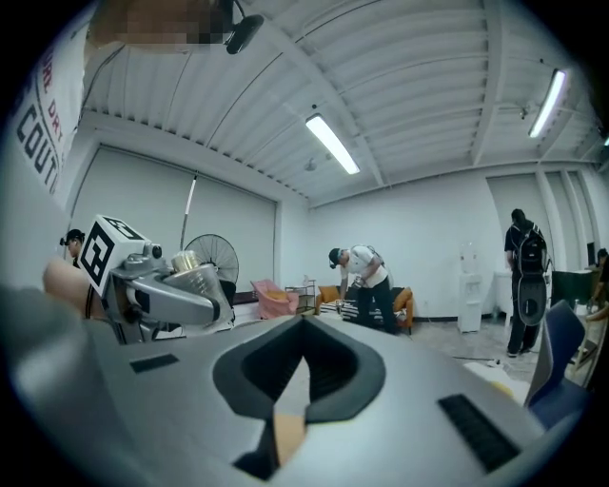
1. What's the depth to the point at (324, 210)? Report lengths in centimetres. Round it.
Maybe 362 centimetres.
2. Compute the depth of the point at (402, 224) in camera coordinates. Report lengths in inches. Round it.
It's about 98 inches away.
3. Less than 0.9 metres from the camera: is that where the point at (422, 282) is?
no
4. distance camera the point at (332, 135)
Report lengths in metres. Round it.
I'd estimate 1.40 metres.
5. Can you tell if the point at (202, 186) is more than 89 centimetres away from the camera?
yes
